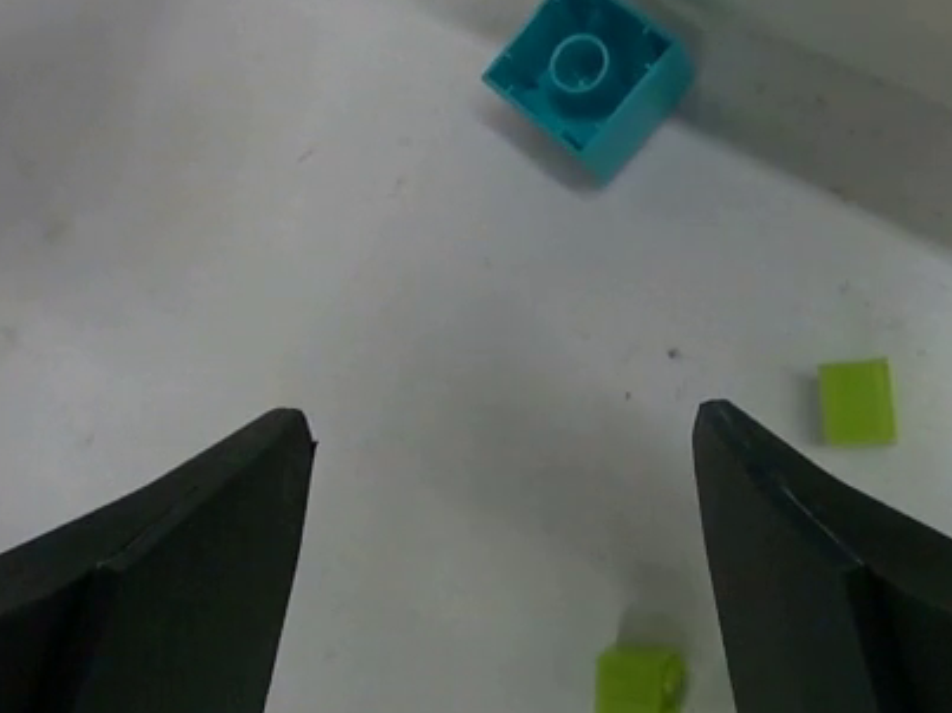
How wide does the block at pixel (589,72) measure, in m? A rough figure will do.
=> 0.04 m
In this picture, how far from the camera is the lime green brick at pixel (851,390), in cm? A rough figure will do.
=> 17 cm
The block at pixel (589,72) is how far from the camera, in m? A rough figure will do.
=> 0.20 m
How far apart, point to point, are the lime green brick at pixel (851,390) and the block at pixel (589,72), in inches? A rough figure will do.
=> 3 in
